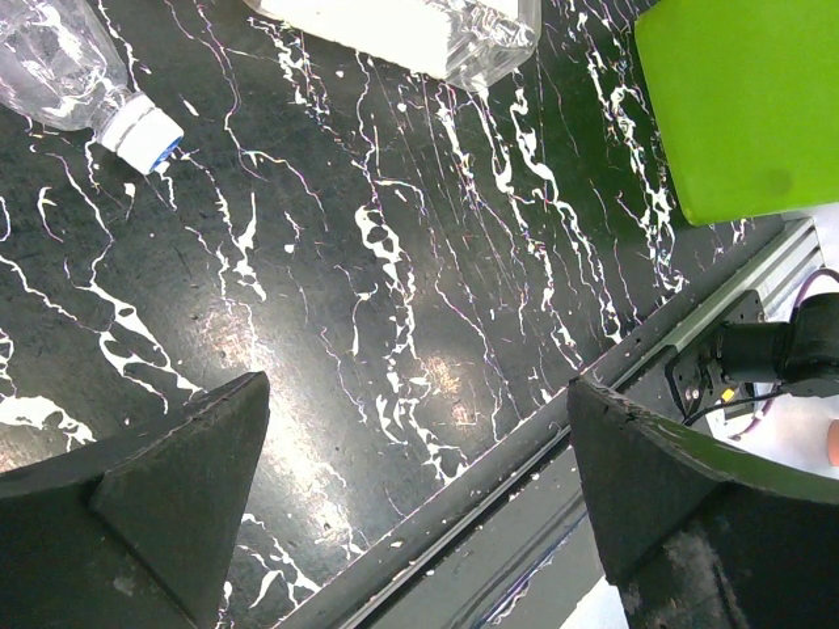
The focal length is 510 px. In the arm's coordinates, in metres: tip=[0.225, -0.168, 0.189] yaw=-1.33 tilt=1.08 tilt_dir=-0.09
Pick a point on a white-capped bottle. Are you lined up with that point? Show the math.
White-capped bottle: pixel (78, 72)
Spot straight below the gripper: (258, 380)
Offset right in the picture: about -0.098 m
Offset up in the picture: about 0.133 m
Picture right, in the arm's axes = (cos(yaw), sin(yaw)) = (cos(-1.33), sin(-1.33)) = (0.238, -0.971)
Picture up, in the arm's axes = (-sin(yaw), cos(yaw)) = (0.971, 0.238)
Move = offset right * picture right + offset up * picture up = -0.098 * (0.238, -0.971) + 0.133 * (0.971, 0.238) = (0.106, 0.127) m
Target = tip + move = (0.225, -0.168) + (0.106, 0.127) = (0.331, -0.041) m
Length of the move = sqrt(0.106^2 + 0.127^2) = 0.165 m
Lined up (within 0.02 m)? 0.165 >= 0.02, so no
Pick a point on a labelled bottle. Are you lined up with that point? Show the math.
Labelled bottle: pixel (420, 26)
Spot straight below the gripper: (258, 380)
Offset right in the picture: about 0.071 m
Offset up in the picture: about 0.217 m
Picture right, in the arm's axes = (cos(yaw), sin(yaw)) = (cos(-1.33), sin(-1.33)) = (0.238, -0.971)
Picture up, in the arm's axes = (-sin(yaw), cos(yaw)) = (0.971, 0.238)
Move = offset right * picture right + offset up * picture up = 0.071 * (0.238, -0.971) + 0.217 * (0.971, 0.238) = (0.228, -0.017) m
Target = tip + move = (0.225, -0.168) + (0.228, -0.017) = (0.453, -0.185) m
Length of the move = sqrt(0.228^2 + (-0.017)^2) = 0.229 m
Lined up (within 0.02 m)? 0.229 >= 0.02, so no
